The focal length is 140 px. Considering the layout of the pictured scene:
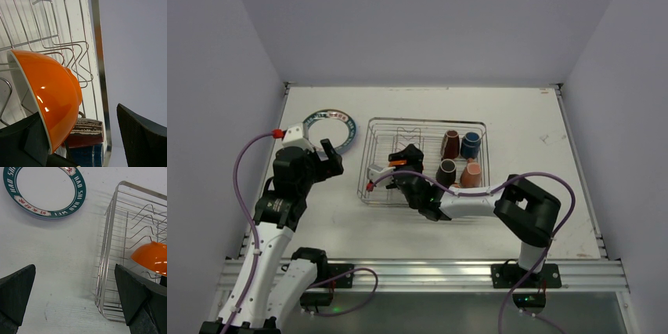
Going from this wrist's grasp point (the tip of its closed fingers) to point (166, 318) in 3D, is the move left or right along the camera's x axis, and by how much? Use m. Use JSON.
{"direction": "right", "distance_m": 0.049}

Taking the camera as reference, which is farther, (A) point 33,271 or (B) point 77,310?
(B) point 77,310

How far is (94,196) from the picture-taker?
41.8 centimetres

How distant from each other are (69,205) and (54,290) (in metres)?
0.216

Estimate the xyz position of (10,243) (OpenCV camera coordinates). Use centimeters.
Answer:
(-17.9, -1.6, 32.6)

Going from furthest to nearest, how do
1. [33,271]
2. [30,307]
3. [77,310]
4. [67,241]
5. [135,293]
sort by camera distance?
[67,241]
[77,310]
[30,307]
[33,271]
[135,293]

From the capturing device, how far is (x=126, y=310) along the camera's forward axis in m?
0.113

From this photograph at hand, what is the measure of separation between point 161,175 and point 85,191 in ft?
1.150

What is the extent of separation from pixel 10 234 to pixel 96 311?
0.291 metres

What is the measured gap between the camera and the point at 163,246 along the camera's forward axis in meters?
0.309

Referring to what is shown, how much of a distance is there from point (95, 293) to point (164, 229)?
0.311 m

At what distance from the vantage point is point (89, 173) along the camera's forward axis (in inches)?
17.05

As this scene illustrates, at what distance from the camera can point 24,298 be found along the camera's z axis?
120mm

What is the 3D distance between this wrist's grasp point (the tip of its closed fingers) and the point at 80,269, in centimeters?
21.1

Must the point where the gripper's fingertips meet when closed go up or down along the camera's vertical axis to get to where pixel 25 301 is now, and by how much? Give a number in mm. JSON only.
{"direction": "down", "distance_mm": 21}

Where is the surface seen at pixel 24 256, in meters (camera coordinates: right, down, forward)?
(-0.144, 0.014, 0.328)

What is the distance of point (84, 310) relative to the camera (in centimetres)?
33.6

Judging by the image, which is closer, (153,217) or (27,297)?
(27,297)

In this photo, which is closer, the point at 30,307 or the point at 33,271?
the point at 33,271

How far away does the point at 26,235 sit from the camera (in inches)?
13.40

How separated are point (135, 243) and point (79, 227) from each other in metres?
0.178

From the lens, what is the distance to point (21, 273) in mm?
116

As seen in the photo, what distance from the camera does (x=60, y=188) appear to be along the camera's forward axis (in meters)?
0.364

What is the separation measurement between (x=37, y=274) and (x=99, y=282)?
16.2cm

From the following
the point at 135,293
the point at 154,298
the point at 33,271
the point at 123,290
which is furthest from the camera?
the point at 33,271

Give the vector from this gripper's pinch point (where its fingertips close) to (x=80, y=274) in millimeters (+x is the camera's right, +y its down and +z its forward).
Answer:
(4, 36, 207)

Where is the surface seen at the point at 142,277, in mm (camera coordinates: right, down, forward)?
(45, 21, 105)
